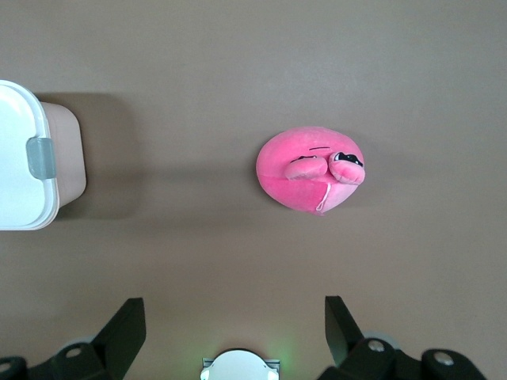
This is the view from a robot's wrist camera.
Query: Guess how far the toy located at (310,166) is from the lens. Answer in cm.
Result: Around 43.3 cm.
Query: width of the toy located at (310,166) (cm)?
Result: Around 16.2 cm.
